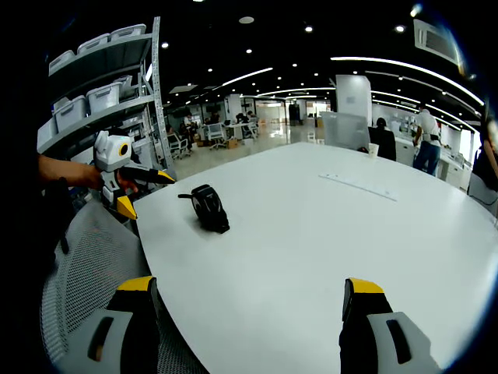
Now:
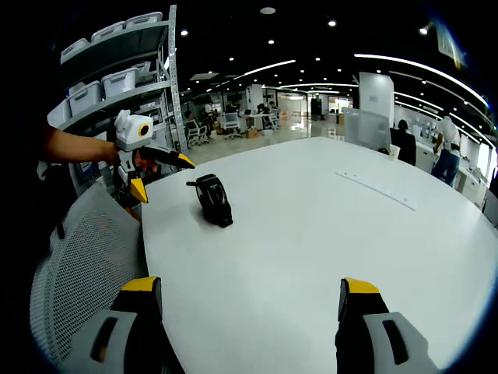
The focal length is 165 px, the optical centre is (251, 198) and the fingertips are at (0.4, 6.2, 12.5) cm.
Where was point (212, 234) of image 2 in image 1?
[211, 241]
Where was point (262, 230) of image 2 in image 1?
[258, 232]
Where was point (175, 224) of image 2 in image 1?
[173, 233]
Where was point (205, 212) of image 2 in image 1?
[202, 220]
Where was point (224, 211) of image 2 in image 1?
[221, 218]
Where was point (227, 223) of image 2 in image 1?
[225, 229]
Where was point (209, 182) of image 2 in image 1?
[205, 192]
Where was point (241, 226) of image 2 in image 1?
[238, 231]
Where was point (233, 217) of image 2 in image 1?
[229, 223]
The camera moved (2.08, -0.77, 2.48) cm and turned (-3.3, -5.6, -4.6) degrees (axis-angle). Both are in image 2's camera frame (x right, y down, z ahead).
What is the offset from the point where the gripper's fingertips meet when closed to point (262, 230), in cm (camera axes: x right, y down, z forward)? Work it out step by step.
Same point in image 1: (258, 232)
Lens distortion: small
Without the rotation = (258, 232) rotated by (3.3, 5.6, 4.6) degrees = (272, 224)
Disparity in x = 272 - 262 = 10 px
Pixels from centre = 272 - 251 = 21 px
Depth = (focal length × move right - pixels from centre × move ahead) / disparity = (165 × 2.08 - 21 × 2.48) / 10 = (343.2 - 52.08) / 10 = 291.12 / 10 = 29.1 cm
Right of the camera = (x - centre x) × depth / focal length = (262 - 251) × 29.1 / 165 = 1.9 cm
Down from the camera = (y - centre y) × depth / focal length = (230 - 198) × 29.1 / 165 = 5.6 cm
From the fingertips = (right, down, depth) - fingertips = (1.9, 5.6, 29.1) - (0.4, 6.2, 12.5) = (1.5, -0.6, 16.6) cm
Would closing now pinch that exact spot? no
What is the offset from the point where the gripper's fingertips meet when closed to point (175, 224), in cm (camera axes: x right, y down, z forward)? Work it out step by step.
Same point in image 1: (173, 233)
Lens distortion: small
Without the rotation = (173, 233) rotated by (3.3, 5.6, 4.6) degrees = (190, 217)
Disparity in x = 190 - 175 = 15 px
Pixels from centre = 190 - 251 = -61 px
Depth = (focal length × move right - pixels from centre × move ahead) / disparity = (165 × 2.08 - (-61) × 2.48) / 15 = (343.2 - (-151.28)) / 15 = 494.48 / 15 = 33.0 cm
Right of the camera ≈ -16.6 cm
Down from the camera ≈ 5.4 cm
From the fingertips = (right, down, depth) - fingertips = (-16.6, 5.4, 33.0) - (0.4, 6.2, 12.5) = (-17.0, -0.8, 20.5) cm
Would closing now pinch that exact spot? no
